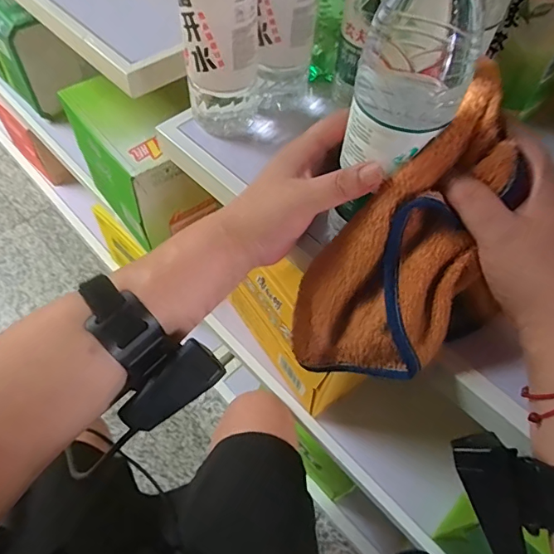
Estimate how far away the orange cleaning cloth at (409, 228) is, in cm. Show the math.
Endpoints: (502, 113), (296, 359)
True size ≈ 22.1 cm
Size in pixels = √((502 - 296)² + (359 - 113)²) = 321 px
Focal length ≈ 460 px
Depth = focal length · true size / size in pixels = 460 · 22.1 / 321 = 31.7 cm
